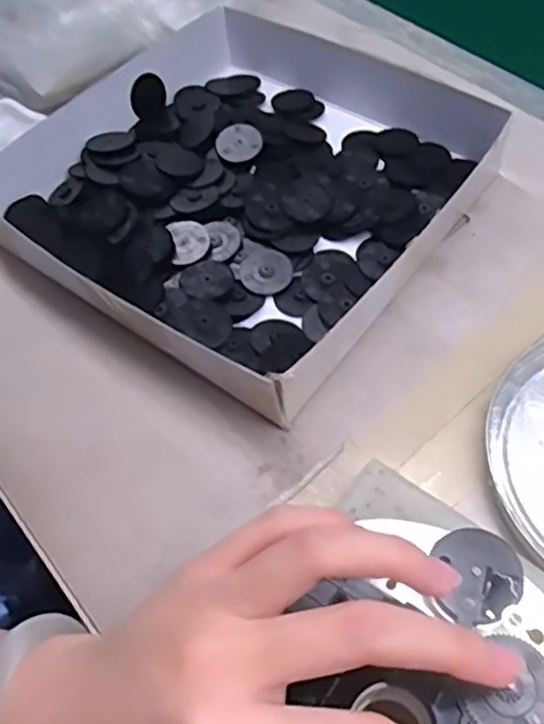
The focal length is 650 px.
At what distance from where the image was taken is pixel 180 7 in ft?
1.33

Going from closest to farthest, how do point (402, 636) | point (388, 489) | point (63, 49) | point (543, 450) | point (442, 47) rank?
1. point (402, 636)
2. point (388, 489)
3. point (543, 450)
4. point (63, 49)
5. point (442, 47)

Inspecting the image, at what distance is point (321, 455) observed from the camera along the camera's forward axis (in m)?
0.28

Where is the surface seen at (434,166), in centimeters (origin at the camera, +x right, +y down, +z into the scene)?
(9.3, -11.2, 36.7)

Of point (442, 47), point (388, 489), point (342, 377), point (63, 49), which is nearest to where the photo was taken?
point (388, 489)

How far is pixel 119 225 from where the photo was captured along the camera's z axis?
345mm

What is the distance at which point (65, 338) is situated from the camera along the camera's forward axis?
34.6 cm

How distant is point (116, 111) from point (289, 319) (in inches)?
6.87

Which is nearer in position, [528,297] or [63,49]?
[528,297]

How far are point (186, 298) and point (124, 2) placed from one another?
202 millimetres

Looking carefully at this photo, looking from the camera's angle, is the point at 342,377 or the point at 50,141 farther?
the point at 50,141

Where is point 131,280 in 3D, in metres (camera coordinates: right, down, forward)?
(-0.070, -0.041, 0.333)

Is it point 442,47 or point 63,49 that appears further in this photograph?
point 442,47

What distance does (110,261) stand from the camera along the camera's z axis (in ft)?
1.11

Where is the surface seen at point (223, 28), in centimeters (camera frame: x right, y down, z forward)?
(-3.1, -21.5, 42.1)

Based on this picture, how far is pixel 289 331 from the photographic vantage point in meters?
0.32

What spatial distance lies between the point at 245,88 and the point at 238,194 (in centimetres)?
10.6

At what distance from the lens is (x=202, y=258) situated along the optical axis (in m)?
0.34

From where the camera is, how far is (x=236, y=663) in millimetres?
160

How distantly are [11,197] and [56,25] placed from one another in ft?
0.38

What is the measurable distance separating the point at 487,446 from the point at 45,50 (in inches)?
13.39

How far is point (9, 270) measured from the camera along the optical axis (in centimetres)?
36.7

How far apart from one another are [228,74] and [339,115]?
0.302ft
